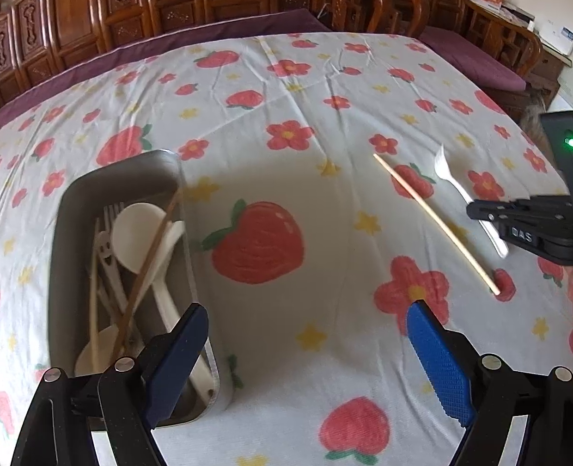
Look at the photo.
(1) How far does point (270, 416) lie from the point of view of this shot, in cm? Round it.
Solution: 16 cm
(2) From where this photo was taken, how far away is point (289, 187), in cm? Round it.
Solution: 27 cm
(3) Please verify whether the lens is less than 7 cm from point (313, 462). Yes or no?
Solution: no
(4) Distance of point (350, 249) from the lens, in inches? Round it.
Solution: 9 in
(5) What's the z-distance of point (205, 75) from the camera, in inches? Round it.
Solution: 15 in
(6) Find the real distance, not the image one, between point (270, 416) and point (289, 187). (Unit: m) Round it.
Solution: 0.20 m
